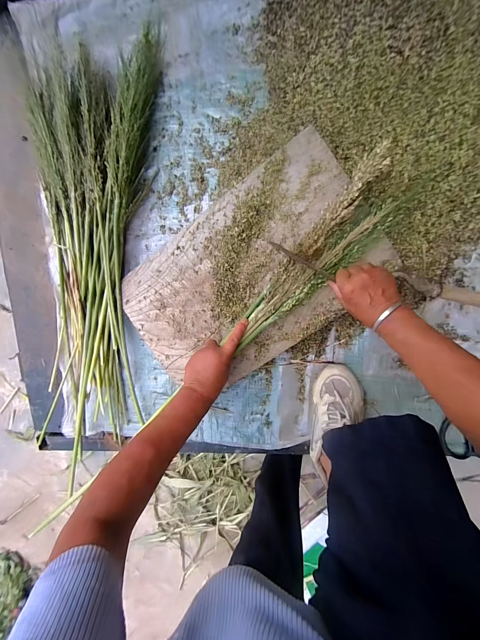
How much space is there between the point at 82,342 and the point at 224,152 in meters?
0.493

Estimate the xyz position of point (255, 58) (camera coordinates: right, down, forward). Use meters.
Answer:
(0.030, -0.492, 0.507)

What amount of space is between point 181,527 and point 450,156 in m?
1.583

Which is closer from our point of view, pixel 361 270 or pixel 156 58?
pixel 361 270

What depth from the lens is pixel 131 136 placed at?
51.0cm

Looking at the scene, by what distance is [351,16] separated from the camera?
0.455m

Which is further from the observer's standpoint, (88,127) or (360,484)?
(88,127)

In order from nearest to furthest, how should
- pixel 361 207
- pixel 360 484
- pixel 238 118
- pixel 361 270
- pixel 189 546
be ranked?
1. pixel 360 484
2. pixel 361 270
3. pixel 361 207
4. pixel 238 118
5. pixel 189 546

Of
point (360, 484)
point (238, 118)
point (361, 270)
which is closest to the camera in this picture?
point (360, 484)

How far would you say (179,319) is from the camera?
543 millimetres

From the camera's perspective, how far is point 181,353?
1.813 ft

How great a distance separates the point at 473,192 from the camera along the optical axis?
46.6 cm

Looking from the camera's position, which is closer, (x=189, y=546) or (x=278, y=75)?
(x=278, y=75)

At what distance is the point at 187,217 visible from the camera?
0.562 meters

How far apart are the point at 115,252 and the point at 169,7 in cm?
47.4

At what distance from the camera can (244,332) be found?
48.4 centimetres

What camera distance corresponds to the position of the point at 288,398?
1.855 feet

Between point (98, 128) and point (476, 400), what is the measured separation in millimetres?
726

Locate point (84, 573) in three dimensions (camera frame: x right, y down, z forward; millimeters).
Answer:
(-144, 235, 249)

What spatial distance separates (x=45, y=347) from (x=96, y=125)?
0.479 meters

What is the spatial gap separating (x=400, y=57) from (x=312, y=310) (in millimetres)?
444

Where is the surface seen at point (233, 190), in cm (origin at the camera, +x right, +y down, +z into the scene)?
(-1.2, -23.9, 49.8)
